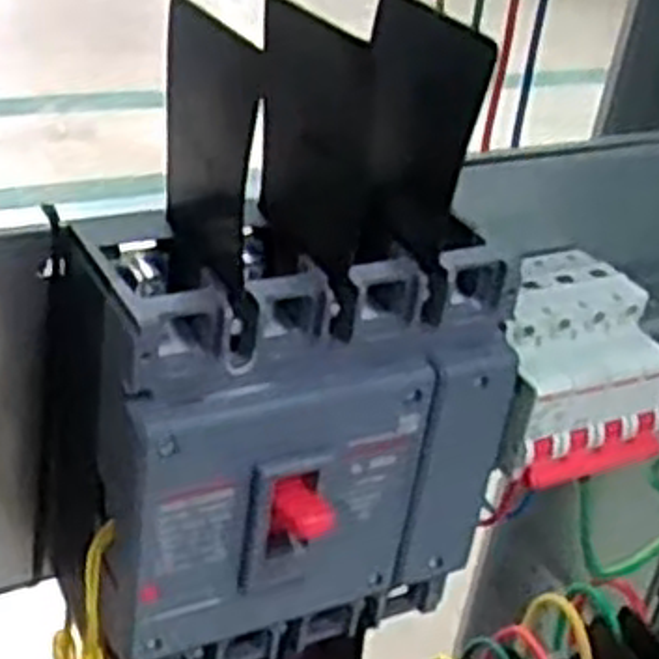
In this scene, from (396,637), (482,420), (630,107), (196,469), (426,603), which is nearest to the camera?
(196,469)

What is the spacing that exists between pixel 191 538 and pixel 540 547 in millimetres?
552

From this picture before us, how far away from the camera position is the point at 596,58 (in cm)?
69.0

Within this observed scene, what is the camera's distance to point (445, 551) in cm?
44.7

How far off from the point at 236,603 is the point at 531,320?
0.504 ft

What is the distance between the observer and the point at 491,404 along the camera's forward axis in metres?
0.41

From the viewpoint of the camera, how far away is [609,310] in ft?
1.53

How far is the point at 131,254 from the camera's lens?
372 mm

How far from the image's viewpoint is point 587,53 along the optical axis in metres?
0.69

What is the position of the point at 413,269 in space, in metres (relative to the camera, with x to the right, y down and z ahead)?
(0.027, -0.020, 0.381)

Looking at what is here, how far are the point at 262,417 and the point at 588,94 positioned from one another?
416 mm

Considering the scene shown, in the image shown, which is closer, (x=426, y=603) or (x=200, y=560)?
(x=200, y=560)

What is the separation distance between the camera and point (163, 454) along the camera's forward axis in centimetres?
35.1

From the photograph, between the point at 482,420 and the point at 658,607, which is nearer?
the point at 482,420

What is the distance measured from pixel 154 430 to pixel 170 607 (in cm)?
7.1

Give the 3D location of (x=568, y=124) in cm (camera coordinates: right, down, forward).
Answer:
(14.6, -12.6, 71.5)

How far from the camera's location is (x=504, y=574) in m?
0.90

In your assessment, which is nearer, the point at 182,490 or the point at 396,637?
the point at 182,490

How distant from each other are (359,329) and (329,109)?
72 mm

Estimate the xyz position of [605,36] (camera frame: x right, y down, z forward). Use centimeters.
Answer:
(16.1, -17.2, 68.1)

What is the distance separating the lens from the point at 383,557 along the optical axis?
1.391 ft

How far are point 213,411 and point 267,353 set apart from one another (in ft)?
0.08

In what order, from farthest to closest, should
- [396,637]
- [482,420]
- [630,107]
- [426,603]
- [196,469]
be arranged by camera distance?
[396,637]
[630,107]
[426,603]
[482,420]
[196,469]
